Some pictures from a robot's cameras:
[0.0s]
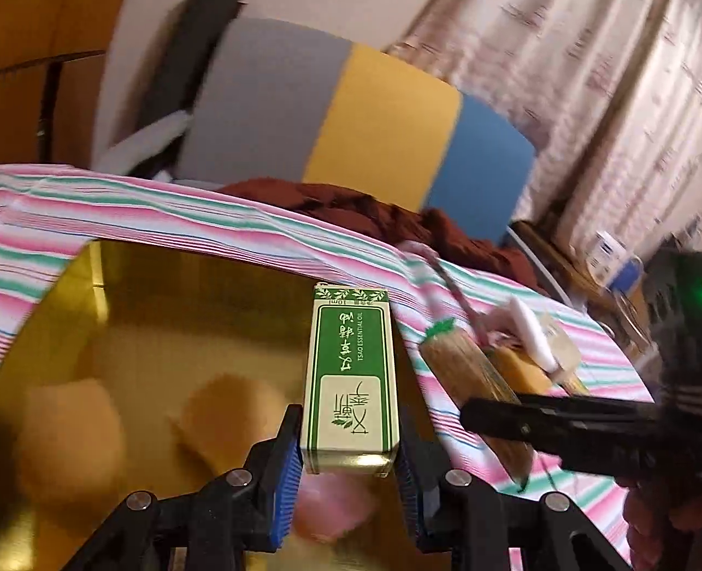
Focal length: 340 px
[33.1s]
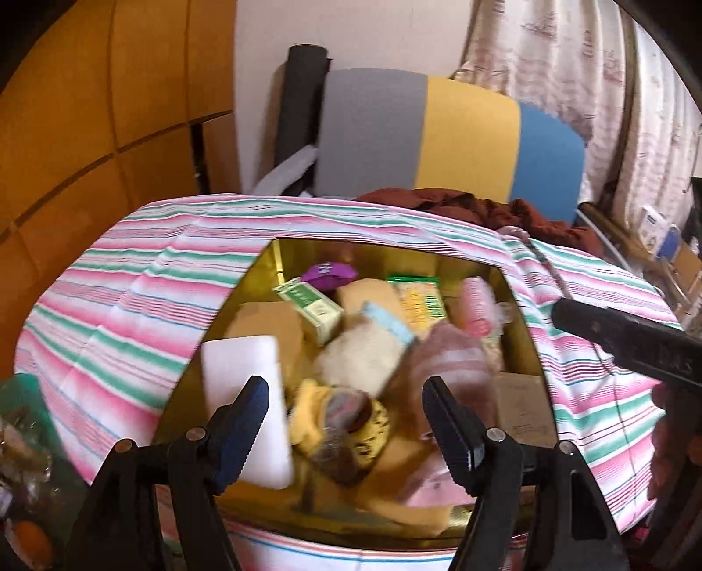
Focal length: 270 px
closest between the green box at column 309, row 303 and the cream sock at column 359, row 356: The cream sock
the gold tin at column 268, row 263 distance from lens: 11.5 in
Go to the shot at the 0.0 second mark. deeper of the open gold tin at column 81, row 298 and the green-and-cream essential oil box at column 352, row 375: The open gold tin
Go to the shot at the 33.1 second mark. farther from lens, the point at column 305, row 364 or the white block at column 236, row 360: The point at column 305, row 364
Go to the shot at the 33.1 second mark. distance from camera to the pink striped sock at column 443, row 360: 6.0 in
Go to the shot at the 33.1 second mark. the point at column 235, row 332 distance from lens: 7.7 in
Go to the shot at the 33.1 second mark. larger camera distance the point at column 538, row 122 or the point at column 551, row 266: The point at column 538, row 122
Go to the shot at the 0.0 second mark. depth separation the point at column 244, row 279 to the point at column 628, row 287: 57.4 in
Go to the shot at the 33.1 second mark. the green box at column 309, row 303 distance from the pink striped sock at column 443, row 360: 5.5 in
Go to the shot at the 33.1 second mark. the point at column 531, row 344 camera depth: 7.7 in
